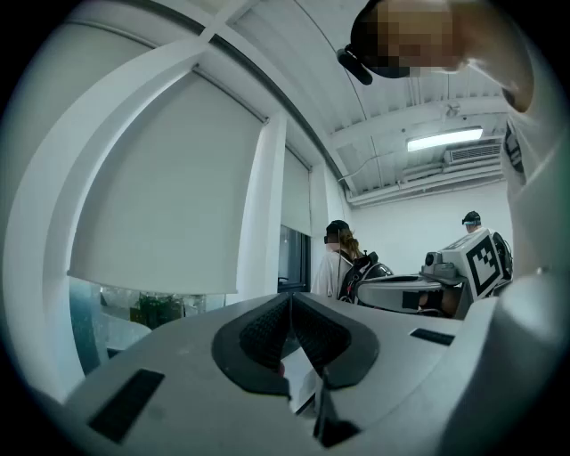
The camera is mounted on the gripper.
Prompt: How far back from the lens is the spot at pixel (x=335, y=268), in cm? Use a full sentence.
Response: The distance between the lens and the spot at pixel (x=335, y=268) is 73.0 centimetres.

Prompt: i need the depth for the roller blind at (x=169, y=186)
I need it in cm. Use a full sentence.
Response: The roller blind at (x=169, y=186) lies at roughly 49.1 centimetres from the camera.

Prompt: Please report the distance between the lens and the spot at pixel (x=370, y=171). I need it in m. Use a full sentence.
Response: Along the camera's viewing axis, the spot at pixel (x=370, y=171) is 2.126 metres out.

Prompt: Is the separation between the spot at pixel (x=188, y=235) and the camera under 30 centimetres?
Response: No

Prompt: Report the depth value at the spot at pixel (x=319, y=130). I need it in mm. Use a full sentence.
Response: The spot at pixel (x=319, y=130) has a depth from the camera of 1319 millimetres.

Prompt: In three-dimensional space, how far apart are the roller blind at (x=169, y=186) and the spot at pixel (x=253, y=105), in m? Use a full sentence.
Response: A string stretched from the roller blind at (x=169, y=186) to the spot at pixel (x=253, y=105) would measure 1.077 metres.

